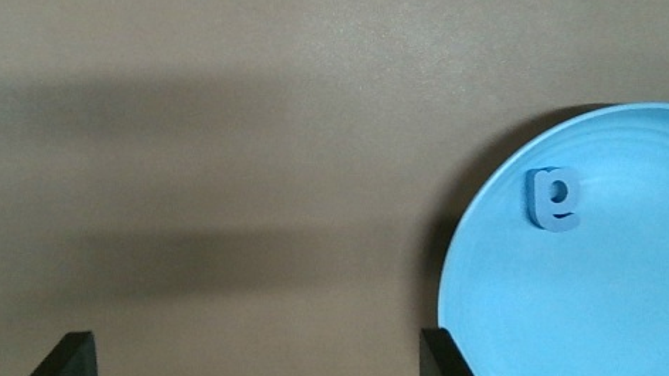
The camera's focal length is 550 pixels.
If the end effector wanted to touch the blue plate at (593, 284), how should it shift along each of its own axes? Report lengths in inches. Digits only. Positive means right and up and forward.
[+6.6, -1.3, +4.7]

